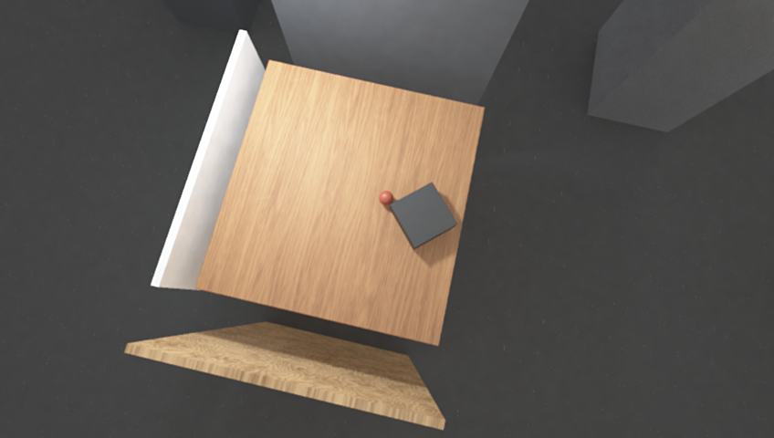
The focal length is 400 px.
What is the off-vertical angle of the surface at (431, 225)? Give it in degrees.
90 deg
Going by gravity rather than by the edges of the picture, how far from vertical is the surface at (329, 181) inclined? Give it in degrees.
90 deg
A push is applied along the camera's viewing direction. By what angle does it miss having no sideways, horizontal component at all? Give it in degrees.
12 deg
